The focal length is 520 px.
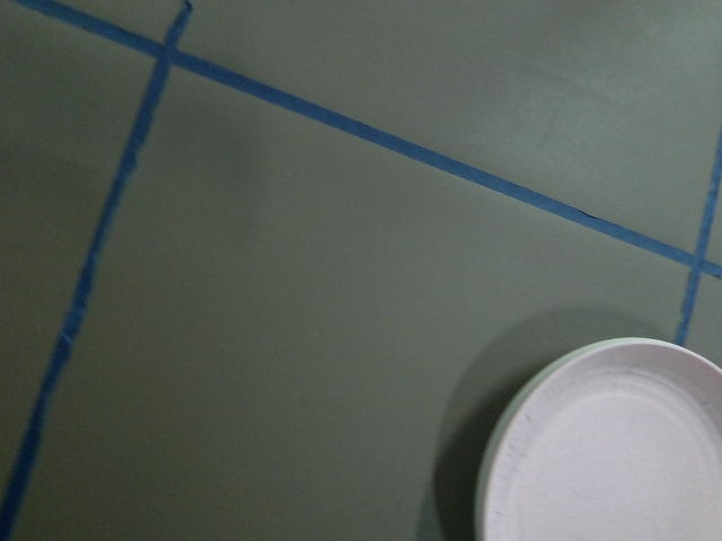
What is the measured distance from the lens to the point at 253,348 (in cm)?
32.5

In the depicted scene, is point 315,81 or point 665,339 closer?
point 315,81

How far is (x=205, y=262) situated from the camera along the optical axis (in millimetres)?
322

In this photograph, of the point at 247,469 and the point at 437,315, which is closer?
the point at 247,469

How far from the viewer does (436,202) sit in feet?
1.164

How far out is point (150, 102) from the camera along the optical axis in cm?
32.3

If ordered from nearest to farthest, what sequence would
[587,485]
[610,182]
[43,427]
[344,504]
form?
1. [43,427]
2. [344,504]
3. [587,485]
4. [610,182]

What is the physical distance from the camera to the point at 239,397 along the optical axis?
0.322m

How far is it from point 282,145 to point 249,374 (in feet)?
0.479

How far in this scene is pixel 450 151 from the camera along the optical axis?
35.9 centimetres

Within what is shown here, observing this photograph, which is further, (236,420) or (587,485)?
(587,485)

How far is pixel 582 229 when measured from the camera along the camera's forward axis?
37.6 cm

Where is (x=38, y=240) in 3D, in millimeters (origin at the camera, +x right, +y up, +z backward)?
(-190, 19, -308)

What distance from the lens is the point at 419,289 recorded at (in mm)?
349

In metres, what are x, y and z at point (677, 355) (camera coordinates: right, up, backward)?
(0.213, -0.055, -0.352)

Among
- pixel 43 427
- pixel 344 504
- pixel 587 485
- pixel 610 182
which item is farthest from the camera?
pixel 610 182

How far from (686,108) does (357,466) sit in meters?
0.360

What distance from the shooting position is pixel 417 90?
0.357 meters

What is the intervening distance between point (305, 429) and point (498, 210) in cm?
19.6

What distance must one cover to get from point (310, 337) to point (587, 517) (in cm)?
22.3

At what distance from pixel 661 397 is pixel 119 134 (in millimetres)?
399

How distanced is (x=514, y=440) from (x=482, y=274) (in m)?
0.110

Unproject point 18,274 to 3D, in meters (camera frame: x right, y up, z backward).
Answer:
(-0.200, -0.001, -0.305)
